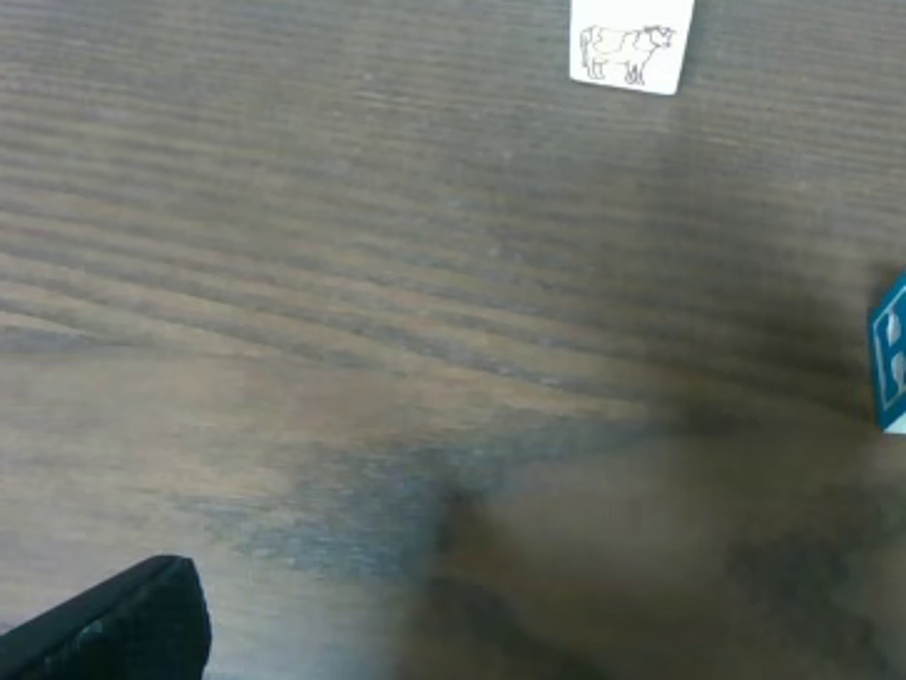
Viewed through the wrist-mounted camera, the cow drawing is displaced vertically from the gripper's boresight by four centimetres up.
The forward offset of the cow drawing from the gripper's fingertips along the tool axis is fifteen centimetres.
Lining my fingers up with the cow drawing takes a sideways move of one centimetre right.
